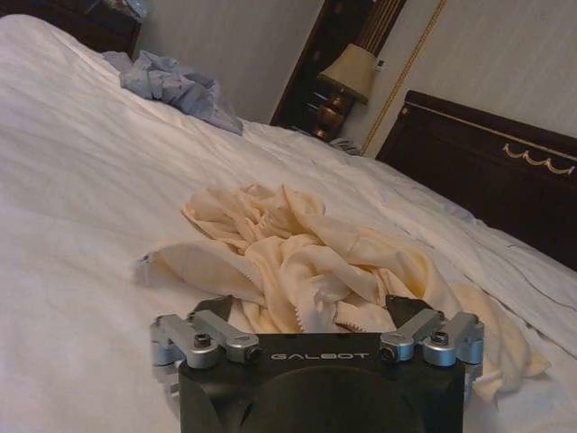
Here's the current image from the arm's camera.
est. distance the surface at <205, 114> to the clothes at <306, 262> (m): 0.92
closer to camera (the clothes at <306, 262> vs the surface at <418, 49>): clothes at <306, 262>
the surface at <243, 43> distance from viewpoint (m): 3.49
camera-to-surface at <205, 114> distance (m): 1.12
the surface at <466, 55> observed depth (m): 2.21
